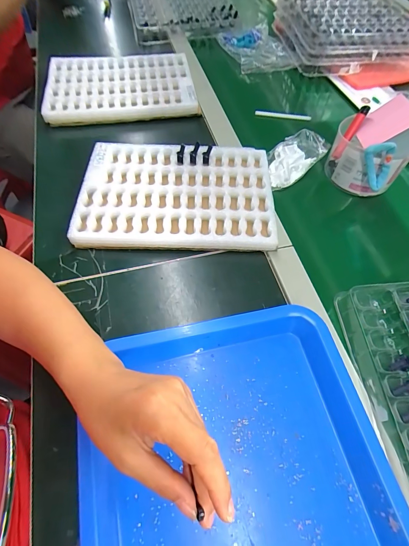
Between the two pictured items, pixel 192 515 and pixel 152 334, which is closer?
pixel 192 515

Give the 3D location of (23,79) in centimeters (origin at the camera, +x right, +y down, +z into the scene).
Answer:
(-49.3, -52.7, 83.2)

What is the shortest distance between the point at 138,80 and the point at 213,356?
1.748 feet

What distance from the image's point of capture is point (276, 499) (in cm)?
27.6

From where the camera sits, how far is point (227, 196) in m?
0.44

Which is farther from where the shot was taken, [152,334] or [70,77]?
[70,77]

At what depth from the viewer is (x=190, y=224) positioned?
1.466ft

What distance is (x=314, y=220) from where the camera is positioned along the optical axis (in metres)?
0.55

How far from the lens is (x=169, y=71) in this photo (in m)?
0.59

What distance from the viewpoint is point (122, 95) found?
0.56 m

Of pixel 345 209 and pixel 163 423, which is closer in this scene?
pixel 163 423

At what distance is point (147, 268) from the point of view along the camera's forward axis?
1.305ft

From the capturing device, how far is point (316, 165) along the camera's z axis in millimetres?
513

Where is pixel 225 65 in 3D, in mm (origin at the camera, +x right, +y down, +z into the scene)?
(50, -485, 714)

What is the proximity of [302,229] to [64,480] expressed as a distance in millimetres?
502

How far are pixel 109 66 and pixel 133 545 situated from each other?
734 millimetres

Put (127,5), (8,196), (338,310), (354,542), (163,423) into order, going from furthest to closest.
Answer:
(8,196), (127,5), (338,310), (354,542), (163,423)

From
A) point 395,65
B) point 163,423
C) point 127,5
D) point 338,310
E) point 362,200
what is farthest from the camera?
point 127,5

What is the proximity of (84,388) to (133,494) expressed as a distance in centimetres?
12.1

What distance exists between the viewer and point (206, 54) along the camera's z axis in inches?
29.82

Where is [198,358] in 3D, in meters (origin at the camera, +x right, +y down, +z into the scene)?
(-0.006, 0.094, 0.338)

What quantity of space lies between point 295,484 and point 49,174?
52.5 centimetres

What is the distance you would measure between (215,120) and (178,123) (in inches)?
11.78
